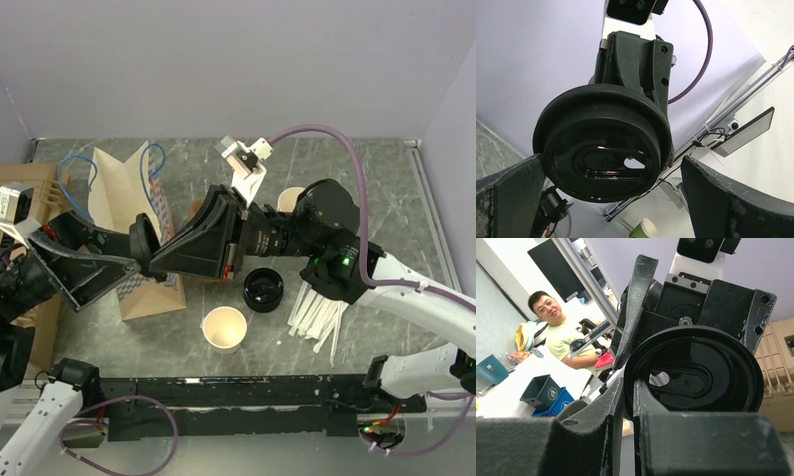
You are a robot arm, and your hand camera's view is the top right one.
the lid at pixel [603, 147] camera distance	0.13 m
